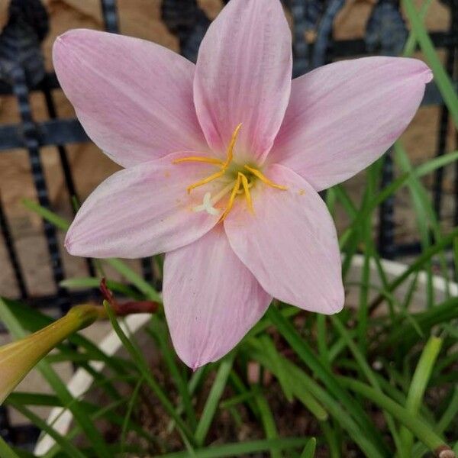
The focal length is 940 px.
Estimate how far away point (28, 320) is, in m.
0.257
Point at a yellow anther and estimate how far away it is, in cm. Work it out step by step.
Pixel: (199, 159)
Endpoints: (172, 160), (224, 162)
Size in pixels = √((224 − 172)² + (162 − 160)²) = 52 px
Real size ≈ 1.1 cm
Depth = focal length × real size / size in pixels = 940 × 1.1 / 52 = 19.9 cm
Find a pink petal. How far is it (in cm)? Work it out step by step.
Pixel: (348, 117)
Endpoints: (270, 162), (421, 62)
Size in pixels = √((421 − 270)² + (162 − 62)²) = 181 px
Real size ≈ 3.8 cm
Depth = focal length × real size / size in pixels = 940 × 3.8 / 181 = 19.7 cm
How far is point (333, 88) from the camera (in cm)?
19.6
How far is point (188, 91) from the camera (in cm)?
20.5
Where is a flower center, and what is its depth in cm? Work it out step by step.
Pixel: (233, 174)
Endpoints: (174, 163), (285, 186)
Size in pixels = √((285 − 174)² + (186 − 163)²) = 113 px
Real size ≈ 2.6 cm
Depth = focal length × real size / size in pixels = 940 × 2.6 / 113 = 21.6 cm
